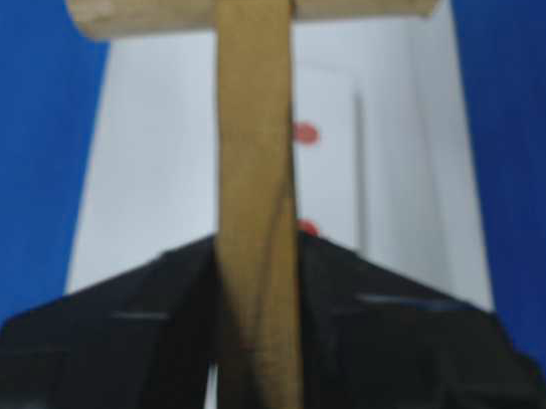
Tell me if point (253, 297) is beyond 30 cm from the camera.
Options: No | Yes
No
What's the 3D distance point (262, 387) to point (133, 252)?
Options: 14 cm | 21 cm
21 cm
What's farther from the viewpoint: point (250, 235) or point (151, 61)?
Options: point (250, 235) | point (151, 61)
point (151, 61)
